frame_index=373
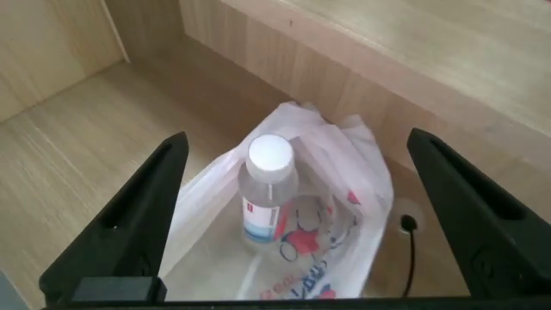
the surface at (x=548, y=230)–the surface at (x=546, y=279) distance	17 millimetres.
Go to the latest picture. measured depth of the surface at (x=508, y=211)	78 millimetres.
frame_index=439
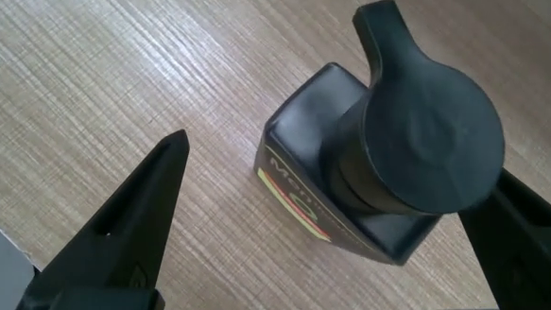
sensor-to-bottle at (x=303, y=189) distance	106 millimetres.
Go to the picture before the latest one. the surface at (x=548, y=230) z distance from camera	71 millimetres.
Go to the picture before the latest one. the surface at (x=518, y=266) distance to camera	66 millimetres.
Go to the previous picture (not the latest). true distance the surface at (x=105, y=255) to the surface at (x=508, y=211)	107 millimetres.
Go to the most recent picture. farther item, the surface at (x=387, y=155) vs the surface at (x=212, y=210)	The surface at (x=212, y=210).
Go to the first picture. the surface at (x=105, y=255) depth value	67 millimetres.
